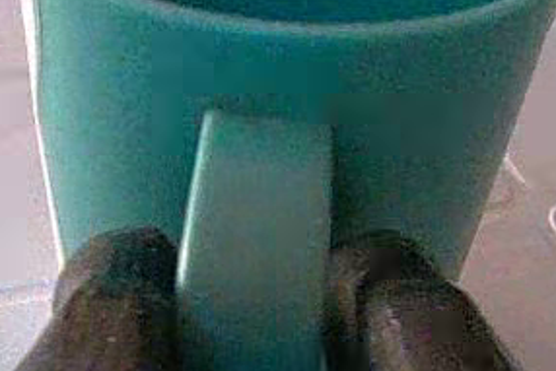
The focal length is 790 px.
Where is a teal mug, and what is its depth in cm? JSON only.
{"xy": [284, 35], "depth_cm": 8.6}
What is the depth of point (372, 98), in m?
0.09
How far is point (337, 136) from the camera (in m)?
0.10
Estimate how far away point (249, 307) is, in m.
0.08
